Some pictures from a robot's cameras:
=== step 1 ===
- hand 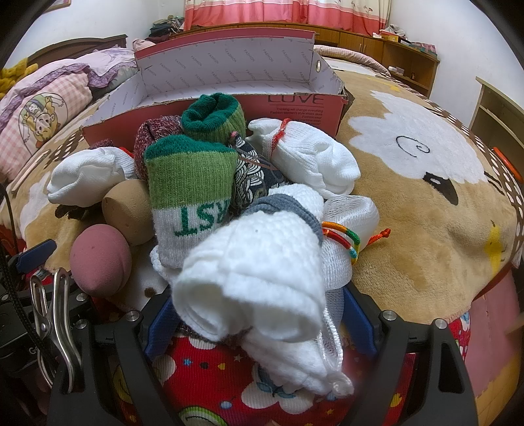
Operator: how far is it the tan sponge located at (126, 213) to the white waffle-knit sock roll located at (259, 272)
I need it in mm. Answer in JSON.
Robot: {"answer_mm": 79}
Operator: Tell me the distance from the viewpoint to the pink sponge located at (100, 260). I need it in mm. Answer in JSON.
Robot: {"answer_mm": 68}
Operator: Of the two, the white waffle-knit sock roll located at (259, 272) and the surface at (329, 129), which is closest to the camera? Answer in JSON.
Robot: {"answer": "white waffle-knit sock roll located at (259, 272)"}
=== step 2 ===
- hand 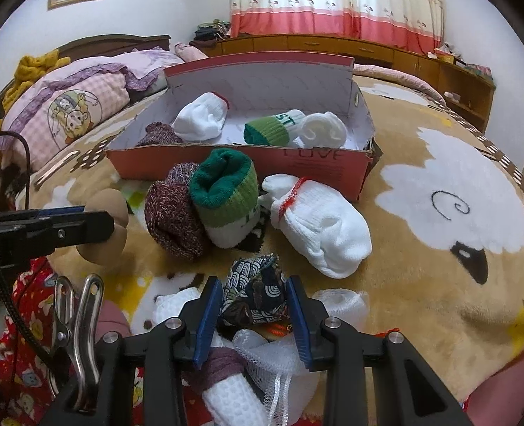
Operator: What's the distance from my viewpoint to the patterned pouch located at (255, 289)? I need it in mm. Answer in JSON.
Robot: {"answer_mm": 105}
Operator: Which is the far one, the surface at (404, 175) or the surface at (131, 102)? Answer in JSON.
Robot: {"answer": "surface at (131, 102)"}
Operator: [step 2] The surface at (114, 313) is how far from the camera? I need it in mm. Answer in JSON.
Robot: {"answer_mm": 107}
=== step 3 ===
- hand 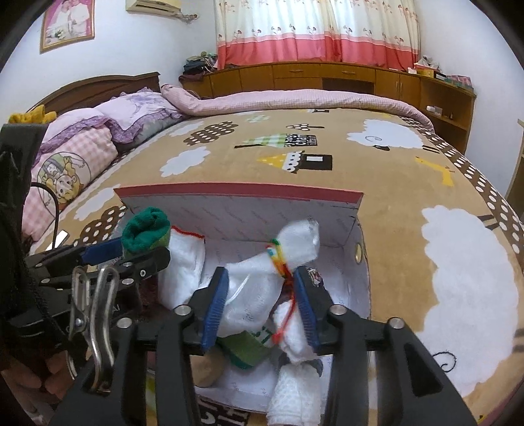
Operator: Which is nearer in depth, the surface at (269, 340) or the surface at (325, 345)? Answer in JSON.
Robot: {"answer": "surface at (325, 345)"}
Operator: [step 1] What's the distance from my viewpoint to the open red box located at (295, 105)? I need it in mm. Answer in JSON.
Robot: {"answer_mm": 135}
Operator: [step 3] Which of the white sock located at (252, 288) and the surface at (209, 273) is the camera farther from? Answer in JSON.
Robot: {"answer": "surface at (209, 273)"}
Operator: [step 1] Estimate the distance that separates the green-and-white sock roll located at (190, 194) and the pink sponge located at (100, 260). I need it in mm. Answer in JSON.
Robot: {"answer_mm": 54}
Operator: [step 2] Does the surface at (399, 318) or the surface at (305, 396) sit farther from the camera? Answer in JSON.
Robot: {"answer": "surface at (399, 318)"}
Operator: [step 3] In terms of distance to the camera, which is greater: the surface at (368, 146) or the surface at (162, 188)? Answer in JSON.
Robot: {"answer": "surface at (368, 146)"}
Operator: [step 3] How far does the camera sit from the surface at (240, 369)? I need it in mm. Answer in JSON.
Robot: {"answer_mm": 143}
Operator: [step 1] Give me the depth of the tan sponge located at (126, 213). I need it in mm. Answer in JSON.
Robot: {"answer_mm": 88}
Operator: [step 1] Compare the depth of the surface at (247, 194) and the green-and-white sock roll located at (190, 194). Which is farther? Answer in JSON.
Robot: {"answer": "surface at (247, 194)"}
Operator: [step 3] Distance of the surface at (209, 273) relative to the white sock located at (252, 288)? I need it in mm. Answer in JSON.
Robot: {"answer_mm": 107}
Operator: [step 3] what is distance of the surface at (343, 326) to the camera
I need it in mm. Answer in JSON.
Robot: {"answer_mm": 67}
